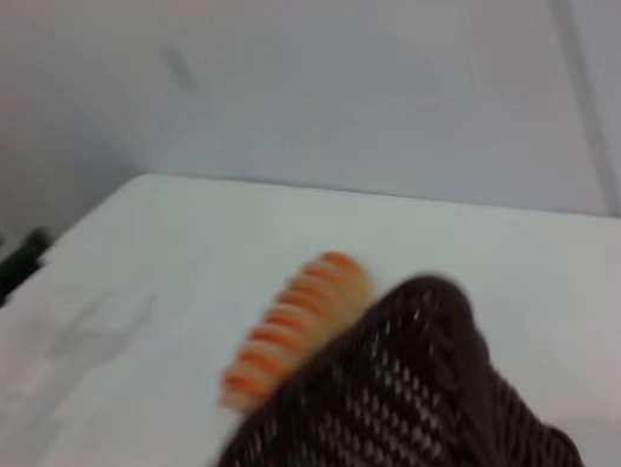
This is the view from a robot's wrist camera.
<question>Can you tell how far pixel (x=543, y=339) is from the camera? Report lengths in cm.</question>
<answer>Pixel (x=543, y=339) sits about 44.0 cm away.</answer>
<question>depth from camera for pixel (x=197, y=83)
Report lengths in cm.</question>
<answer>69.5 cm from the camera.</answer>
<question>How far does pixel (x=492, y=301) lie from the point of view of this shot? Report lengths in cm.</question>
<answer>48.3 cm or so.</answer>
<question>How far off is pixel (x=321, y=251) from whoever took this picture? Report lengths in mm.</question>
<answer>About 612 mm.</answer>
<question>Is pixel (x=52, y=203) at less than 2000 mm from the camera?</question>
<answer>yes</answer>
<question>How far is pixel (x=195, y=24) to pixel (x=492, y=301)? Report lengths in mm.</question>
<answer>My estimate is 352 mm.</answer>
